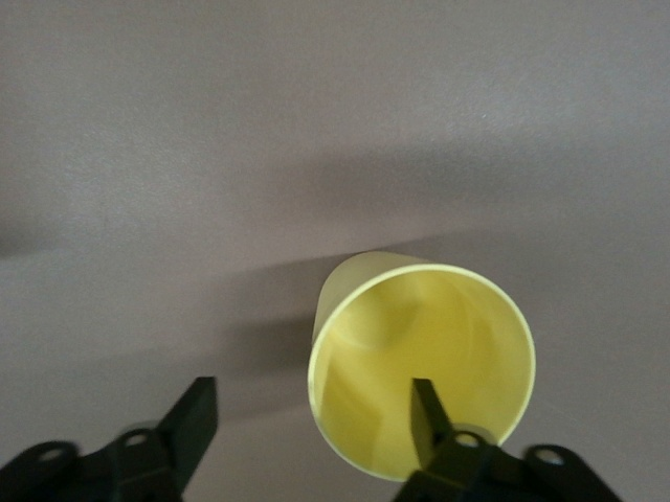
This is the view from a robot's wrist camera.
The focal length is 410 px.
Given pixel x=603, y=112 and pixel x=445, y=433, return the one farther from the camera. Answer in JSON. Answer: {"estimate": "pixel x=603, y=112"}
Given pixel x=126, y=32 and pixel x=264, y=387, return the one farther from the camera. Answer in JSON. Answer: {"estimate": "pixel x=264, y=387"}
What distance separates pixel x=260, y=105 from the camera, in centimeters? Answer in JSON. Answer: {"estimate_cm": 18.6}
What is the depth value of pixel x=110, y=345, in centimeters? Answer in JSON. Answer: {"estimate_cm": 19.6}
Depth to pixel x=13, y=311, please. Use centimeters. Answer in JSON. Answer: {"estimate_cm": 18.8}
